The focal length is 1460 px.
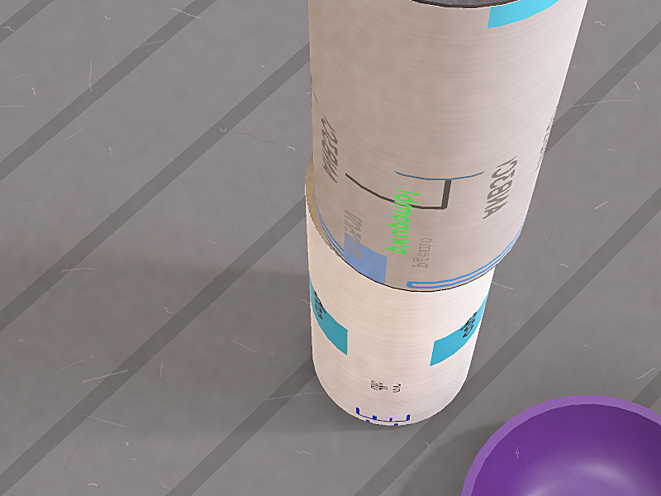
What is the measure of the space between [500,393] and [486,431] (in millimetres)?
14

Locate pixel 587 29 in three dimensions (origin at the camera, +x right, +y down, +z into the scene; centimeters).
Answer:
(9.6, -8.1, 54.5)

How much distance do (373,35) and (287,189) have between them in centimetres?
26.5

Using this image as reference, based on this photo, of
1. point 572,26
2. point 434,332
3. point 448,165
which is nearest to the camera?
point 572,26

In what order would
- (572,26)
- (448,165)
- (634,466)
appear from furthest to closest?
(634,466)
(448,165)
(572,26)

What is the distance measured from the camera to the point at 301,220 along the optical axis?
20.22 inches

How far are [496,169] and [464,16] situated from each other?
2.47 inches

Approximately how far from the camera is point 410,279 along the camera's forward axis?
0.347m

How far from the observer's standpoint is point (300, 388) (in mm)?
489

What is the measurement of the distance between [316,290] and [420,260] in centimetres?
7.9

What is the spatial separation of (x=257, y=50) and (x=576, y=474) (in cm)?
19.4

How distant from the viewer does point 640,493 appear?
46.8 centimetres

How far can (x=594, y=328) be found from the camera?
1.631 feet

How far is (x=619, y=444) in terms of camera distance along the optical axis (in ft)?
1.534

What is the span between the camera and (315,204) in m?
0.370

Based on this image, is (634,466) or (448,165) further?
(634,466)

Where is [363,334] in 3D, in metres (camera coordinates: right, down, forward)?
(0.009, 0.024, 0.406)

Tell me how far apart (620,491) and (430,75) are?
9.80 inches

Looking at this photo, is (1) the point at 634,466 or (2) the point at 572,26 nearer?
(2) the point at 572,26

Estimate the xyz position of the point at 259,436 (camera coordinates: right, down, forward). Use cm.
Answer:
(-2.3, 6.2, 48.2)

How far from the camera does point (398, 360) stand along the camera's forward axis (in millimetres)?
419

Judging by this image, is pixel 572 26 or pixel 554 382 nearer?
pixel 572 26

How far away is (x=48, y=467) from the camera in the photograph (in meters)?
0.478
